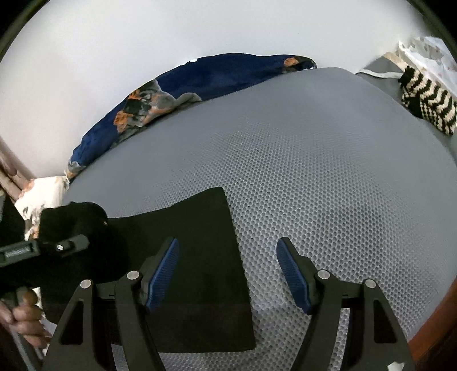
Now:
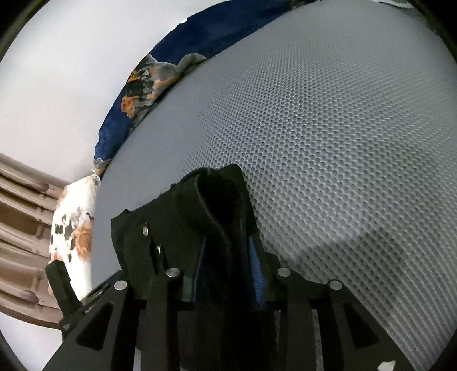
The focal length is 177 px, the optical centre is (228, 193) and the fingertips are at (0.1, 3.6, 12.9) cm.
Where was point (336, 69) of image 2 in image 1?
[307, 135]
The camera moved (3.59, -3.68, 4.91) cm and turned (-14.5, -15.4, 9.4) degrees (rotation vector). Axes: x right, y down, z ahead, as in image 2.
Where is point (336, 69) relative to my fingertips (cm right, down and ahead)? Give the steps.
In image 1: (307, 135)
Lens distortion: too large to triangulate
Depth ≈ 13.1 cm
Right of the camera ≈ 11.9 cm
Down from the camera ≈ -13.8 cm
From the fingertips = (right, down, depth) - fingertips = (11.9, -13.8, 13.1) - (0.1, 3.6, 12.9) = (11.8, -17.4, 0.2) cm
Between the fingers? no
